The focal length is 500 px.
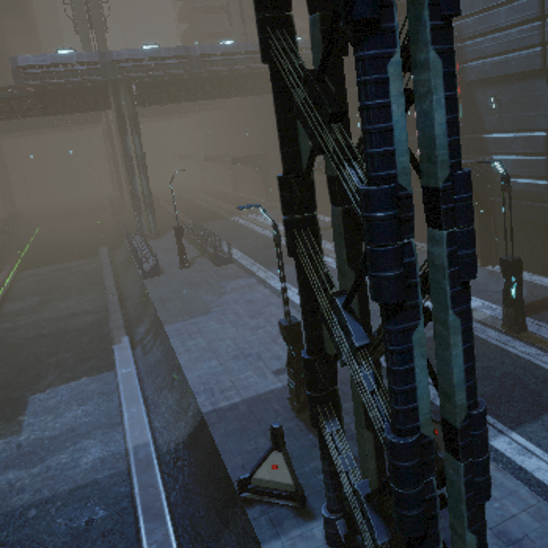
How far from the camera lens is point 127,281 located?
3190 centimetres

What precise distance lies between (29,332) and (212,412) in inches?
629

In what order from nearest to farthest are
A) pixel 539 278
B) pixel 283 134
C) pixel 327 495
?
pixel 283 134 < pixel 327 495 < pixel 539 278

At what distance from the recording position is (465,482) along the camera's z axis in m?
6.56

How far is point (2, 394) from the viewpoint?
20147 mm

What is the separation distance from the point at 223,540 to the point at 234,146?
51.8 meters

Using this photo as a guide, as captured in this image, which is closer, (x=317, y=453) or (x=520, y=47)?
(x=317, y=453)

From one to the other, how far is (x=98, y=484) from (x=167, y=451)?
1.84 metres

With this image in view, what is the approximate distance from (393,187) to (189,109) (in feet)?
184

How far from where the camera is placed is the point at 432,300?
6.14 meters

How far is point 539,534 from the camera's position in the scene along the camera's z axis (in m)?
9.02

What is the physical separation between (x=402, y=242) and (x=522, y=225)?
17.9 meters

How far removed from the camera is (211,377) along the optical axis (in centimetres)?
1643

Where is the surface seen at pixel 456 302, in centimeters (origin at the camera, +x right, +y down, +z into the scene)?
(217, 32, 589)

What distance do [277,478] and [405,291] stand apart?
6.80m

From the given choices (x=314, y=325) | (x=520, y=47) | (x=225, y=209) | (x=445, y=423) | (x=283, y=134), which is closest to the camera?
(x=445, y=423)

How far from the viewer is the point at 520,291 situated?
15.5 meters

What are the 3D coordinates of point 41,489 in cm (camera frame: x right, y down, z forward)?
(-603, 554, 1440)

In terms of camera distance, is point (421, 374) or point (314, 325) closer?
point (421, 374)

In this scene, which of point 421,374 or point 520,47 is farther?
point 520,47

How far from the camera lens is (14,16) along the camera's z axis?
5957 cm

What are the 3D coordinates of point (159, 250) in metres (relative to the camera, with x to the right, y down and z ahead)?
(-7.84, -1.79, 35.52)

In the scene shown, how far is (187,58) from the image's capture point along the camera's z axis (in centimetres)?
3597
